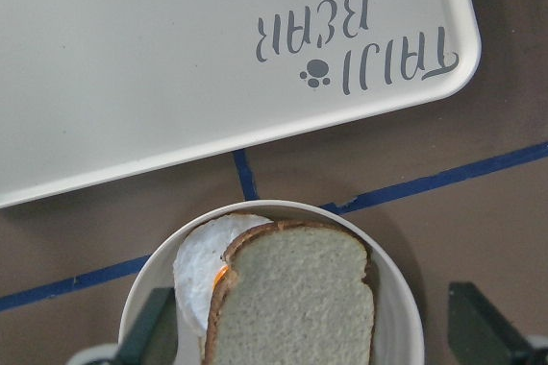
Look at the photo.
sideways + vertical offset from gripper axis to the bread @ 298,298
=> The gripper should go 0.001 m to the right and 0.052 m down.
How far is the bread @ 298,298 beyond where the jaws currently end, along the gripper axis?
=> Something like 0.108 m.
